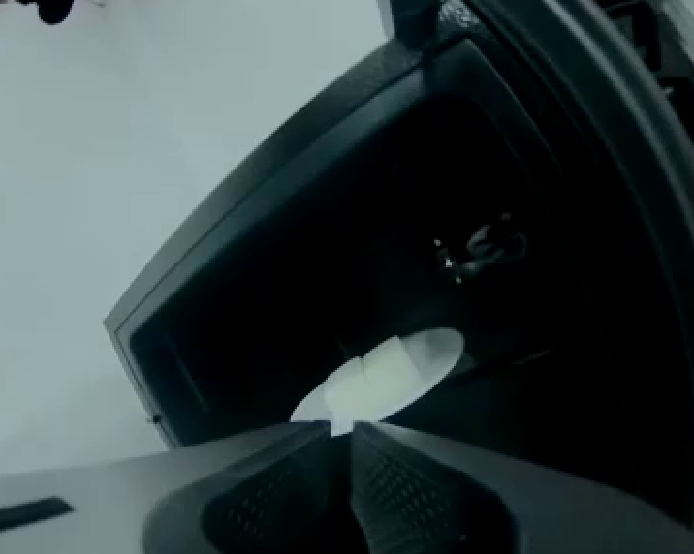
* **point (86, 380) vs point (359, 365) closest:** point (359, 365)
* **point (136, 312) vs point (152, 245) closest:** point (136, 312)
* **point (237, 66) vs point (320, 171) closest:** point (320, 171)
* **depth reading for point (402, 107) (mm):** 113
